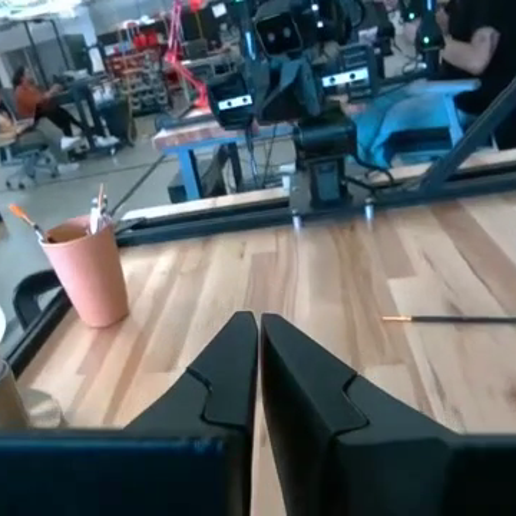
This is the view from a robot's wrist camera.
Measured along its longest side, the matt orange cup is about 134mm.
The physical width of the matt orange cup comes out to 72mm.
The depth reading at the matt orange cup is 510mm.
